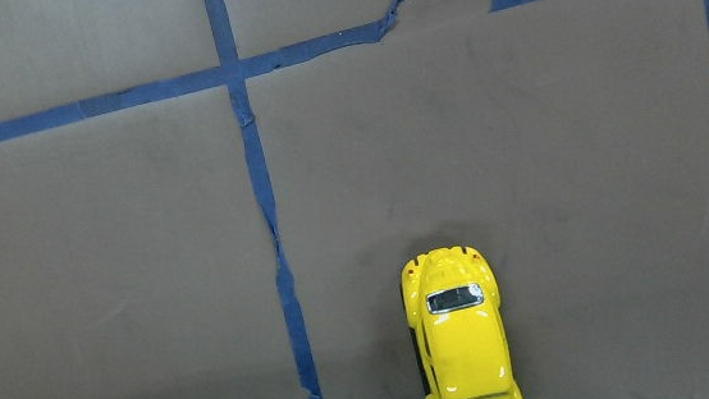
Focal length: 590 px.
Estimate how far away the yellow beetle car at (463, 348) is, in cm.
29.2
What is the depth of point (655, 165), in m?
0.298
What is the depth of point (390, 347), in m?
0.320
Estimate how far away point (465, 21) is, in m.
0.298
